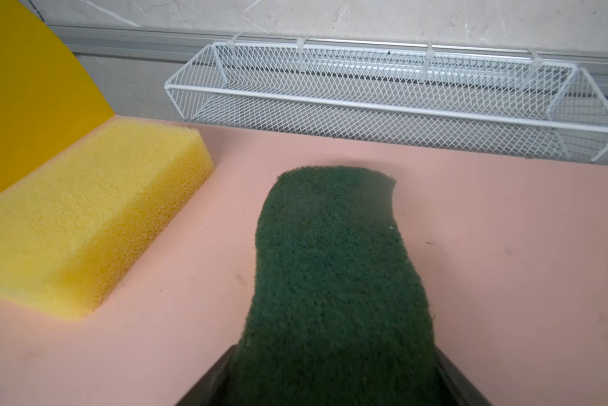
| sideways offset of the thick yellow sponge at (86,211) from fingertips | Left by 4.7 inches |
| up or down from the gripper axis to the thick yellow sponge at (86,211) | Up |
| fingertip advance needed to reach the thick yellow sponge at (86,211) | 1.8 inches |
